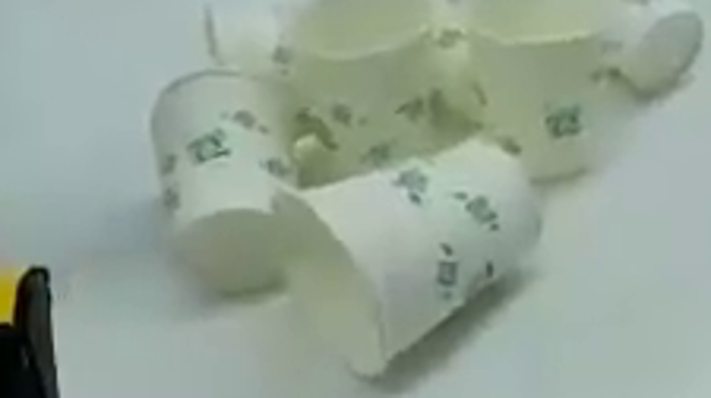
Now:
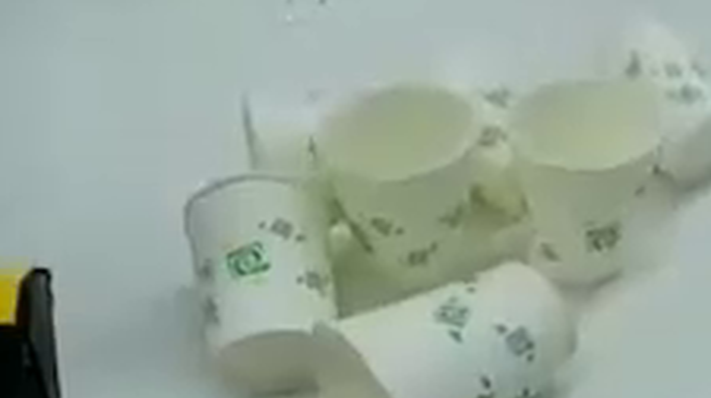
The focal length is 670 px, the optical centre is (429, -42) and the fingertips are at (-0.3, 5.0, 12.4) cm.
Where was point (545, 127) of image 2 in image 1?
[502, 12]
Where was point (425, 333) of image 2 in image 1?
[385, 197]
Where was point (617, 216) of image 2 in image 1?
[577, 101]
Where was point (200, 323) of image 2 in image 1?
[164, 217]
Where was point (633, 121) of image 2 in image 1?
[589, 10]
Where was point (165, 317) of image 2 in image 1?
[134, 226]
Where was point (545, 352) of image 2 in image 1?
[508, 227]
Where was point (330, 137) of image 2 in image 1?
[291, 29]
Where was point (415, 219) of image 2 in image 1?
[375, 110]
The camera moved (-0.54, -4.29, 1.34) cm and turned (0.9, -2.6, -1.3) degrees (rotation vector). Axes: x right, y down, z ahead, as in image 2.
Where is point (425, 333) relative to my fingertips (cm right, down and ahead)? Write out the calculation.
Match in image 1: (385, 197)
Lens distortion: too large to triangulate
Depth ≈ 19.8 cm
Right of the camera ≈ -0.1 cm
Down from the camera ≈ 12.5 cm
From the fingertips = (right, down, depth) − fingertips = (-0.1, 12.5, 19.8) − (-0.3, 5.0, 12.4) = (0.2, 7.5, 7.4) cm
Between the fingers? no
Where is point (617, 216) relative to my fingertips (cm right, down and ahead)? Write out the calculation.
Match in image 1: (577, 101)
Lens distortion: too large to triangulate
Depth ≈ 26.5 cm
Right of the camera ≈ 8.1 cm
Down from the camera ≈ 11.1 cm
From the fingertips = (right, down, depth) − fingertips = (8.1, 11.1, 26.5) − (-0.3, 5.0, 12.4) = (8.4, 6.1, 14.1) cm
Between the fingers? no
